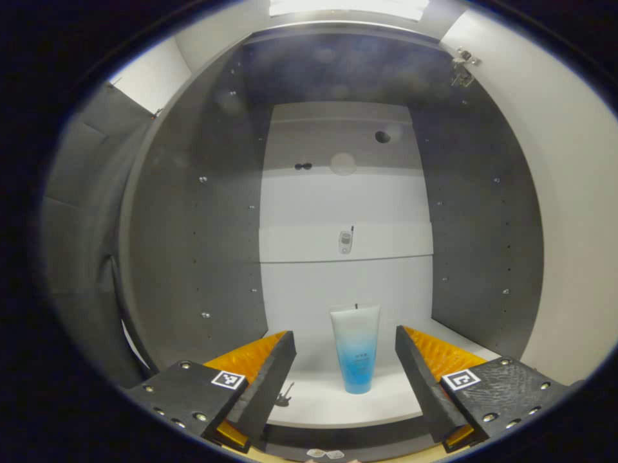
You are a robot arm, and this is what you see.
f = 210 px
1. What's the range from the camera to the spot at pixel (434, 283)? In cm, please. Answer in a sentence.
The estimated depth of the spot at pixel (434, 283) from the camera is 21 cm.
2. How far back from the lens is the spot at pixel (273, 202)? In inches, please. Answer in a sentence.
Measured from the camera, the spot at pixel (273, 202) is 10 in away.
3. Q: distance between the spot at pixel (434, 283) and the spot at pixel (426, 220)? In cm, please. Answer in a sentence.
The 3D distance between the spot at pixel (434, 283) and the spot at pixel (426, 220) comes to 9 cm.
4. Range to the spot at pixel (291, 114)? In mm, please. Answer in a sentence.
From where the picture was taken, the spot at pixel (291, 114) is about 253 mm away.
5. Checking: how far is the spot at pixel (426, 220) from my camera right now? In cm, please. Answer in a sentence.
The spot at pixel (426, 220) appears at a camera distance of 22 cm.
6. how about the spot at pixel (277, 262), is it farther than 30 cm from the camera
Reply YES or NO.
NO.
